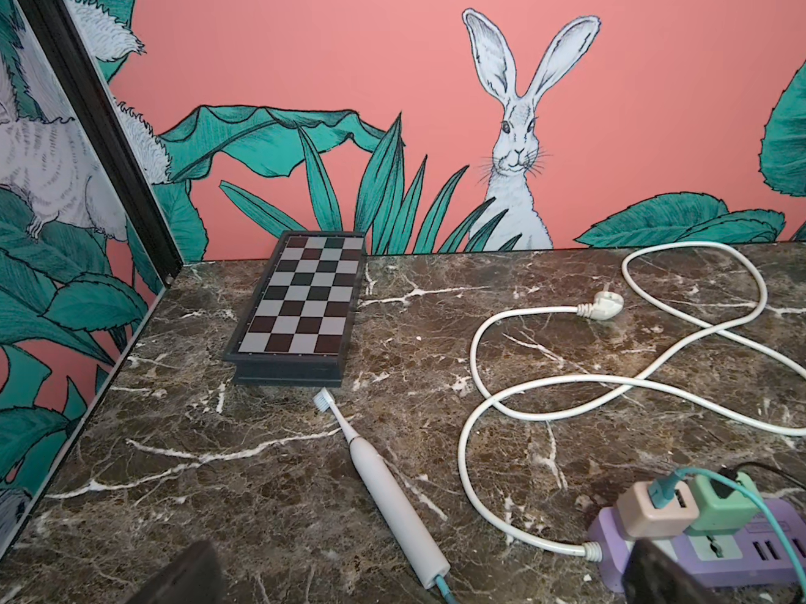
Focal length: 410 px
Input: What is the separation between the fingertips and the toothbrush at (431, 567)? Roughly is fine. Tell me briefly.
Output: 25 centimeters in a straight line.
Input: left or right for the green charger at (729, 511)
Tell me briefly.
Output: The green charger at (729, 511)? right.
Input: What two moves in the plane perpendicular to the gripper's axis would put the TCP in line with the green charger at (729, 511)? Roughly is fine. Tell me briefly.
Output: You'd move 22 centimeters to the right and 15 centimeters down.
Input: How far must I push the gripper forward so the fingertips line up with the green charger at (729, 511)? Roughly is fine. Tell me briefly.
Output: I'd say 14 centimeters.
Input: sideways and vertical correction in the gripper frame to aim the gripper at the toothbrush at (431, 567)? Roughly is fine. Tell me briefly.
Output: It's 1 centimeter to the right and 20 centimeters down.
